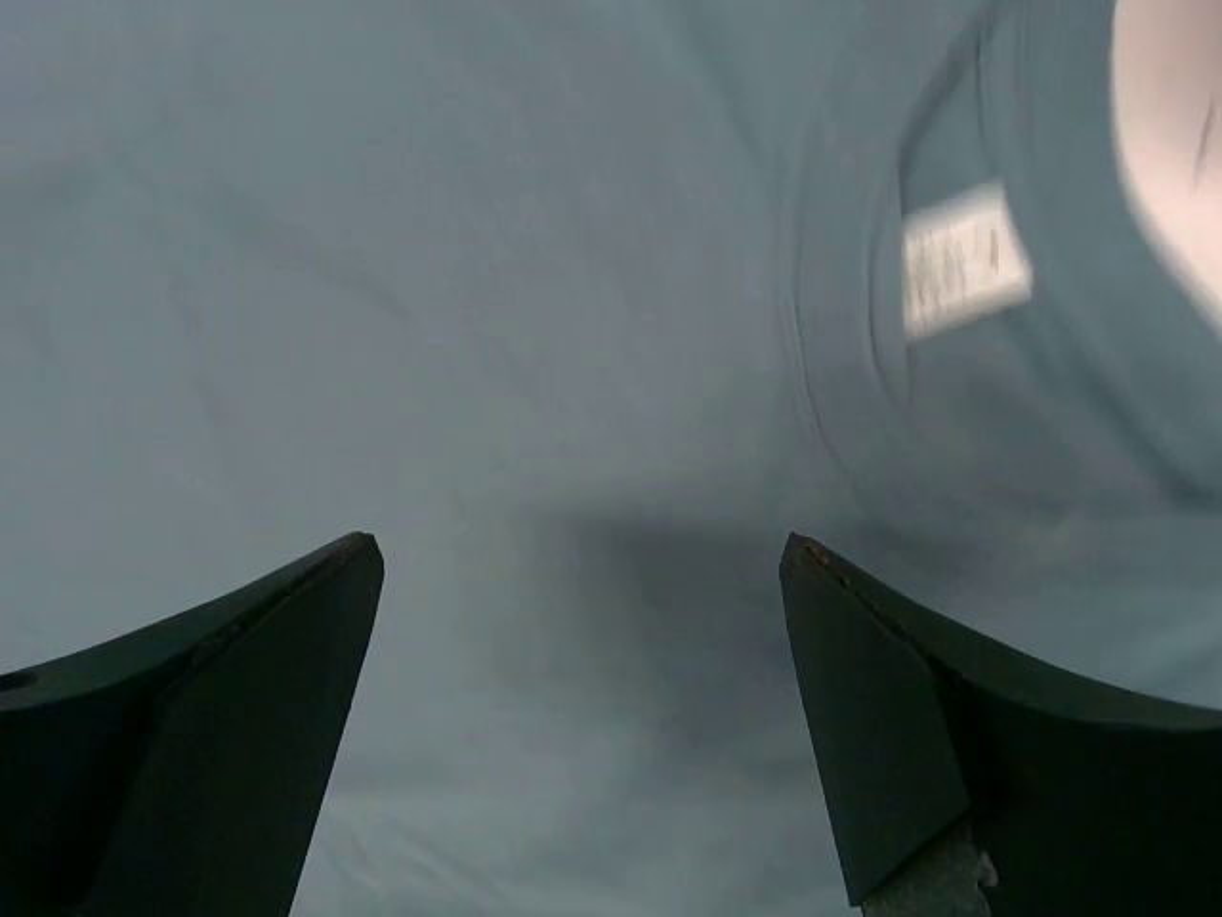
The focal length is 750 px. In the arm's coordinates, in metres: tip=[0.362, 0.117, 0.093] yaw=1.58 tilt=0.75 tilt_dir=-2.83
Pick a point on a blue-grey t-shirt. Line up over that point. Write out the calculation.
Blue-grey t-shirt: pixel (516, 287)
Spot straight below the gripper: (663, 480)
Offset right in the picture ≈ -0.045 m
Offset up in the picture ≈ 0.056 m
Picture right, in the arm's axes = (cos(yaw), sin(yaw)) = (cos(1.58), sin(1.58)) = (-0.009, 1.000)
Picture up, in the arm's axes = (-sin(yaw), cos(yaw)) = (-1.000, -0.009)
Move = offset right · picture right + offset up · picture up = -0.045 · (-0.009, 1.000) + 0.056 · (-1.000, -0.009) = (-0.056, -0.046) m
Target = tip + move = (0.362, 0.117) + (-0.056, -0.046) = (0.306, 0.071) m
Length of the move = √((-0.056)² + (-0.046)²) = 0.072 m
Already lined up (within 0.02 m)? 0.072 ≥ 0.02, so no
